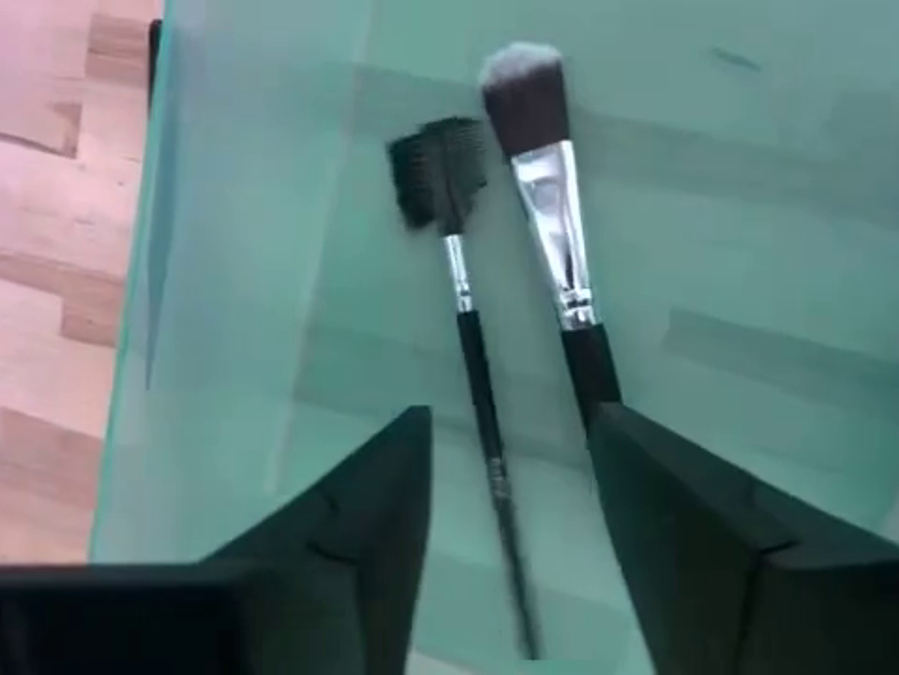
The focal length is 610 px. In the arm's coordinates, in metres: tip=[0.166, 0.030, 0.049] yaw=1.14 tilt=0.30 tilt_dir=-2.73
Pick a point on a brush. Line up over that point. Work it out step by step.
Brush: at (523, 94)
Spot straight below the gripper: (557, 367)
Error right in the picture ≈ -0.009 m
Error up in the picture ≈ 0.070 m
Picture right, in the arm's axes = (cos(yaw), sin(yaw)) = (cos(1.14), sin(1.14)) = (0.418, 0.909)
Picture up, in the arm's axes = (-sin(yaw), cos(yaw)) = (-0.909, 0.418)
Move = error right · picture right + error up · picture up = -0.009 · (0.418, 0.909) + 0.070 · (-0.909, 0.418) = (-0.067, 0.021) m
Goal = tip + move = (0.166, 0.030) + (-0.067, 0.021) = (0.099, 0.051) m
Length of the move = √((-0.067)² + 0.021²) = 0.070 m
Already lined up (within 0.02 m)? 0.070 ≥ 0.02, so no
